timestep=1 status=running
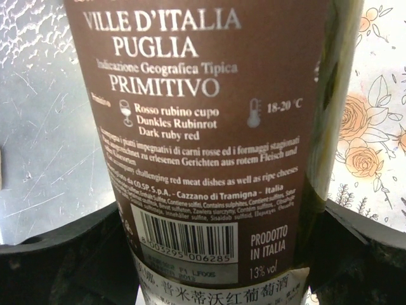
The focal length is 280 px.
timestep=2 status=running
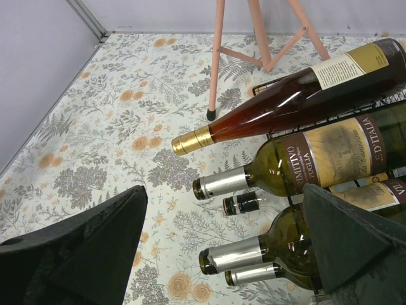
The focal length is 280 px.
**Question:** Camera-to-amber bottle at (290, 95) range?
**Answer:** 347 millimeters

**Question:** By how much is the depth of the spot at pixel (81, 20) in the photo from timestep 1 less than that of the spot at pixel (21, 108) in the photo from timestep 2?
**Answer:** 827 millimeters

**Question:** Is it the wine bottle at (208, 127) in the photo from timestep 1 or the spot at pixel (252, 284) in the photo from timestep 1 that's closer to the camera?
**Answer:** the wine bottle at (208, 127) in the photo from timestep 1

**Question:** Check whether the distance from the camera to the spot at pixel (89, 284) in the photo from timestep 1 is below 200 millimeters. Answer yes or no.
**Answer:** yes

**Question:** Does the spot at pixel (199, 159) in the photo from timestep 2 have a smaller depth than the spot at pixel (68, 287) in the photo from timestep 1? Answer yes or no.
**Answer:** no

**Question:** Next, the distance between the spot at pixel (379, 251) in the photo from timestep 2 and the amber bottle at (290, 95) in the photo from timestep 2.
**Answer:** 301 millimeters

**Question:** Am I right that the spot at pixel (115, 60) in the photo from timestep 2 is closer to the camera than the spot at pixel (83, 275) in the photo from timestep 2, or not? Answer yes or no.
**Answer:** no

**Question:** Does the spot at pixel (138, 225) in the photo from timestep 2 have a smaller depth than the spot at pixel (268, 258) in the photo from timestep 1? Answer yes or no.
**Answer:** no

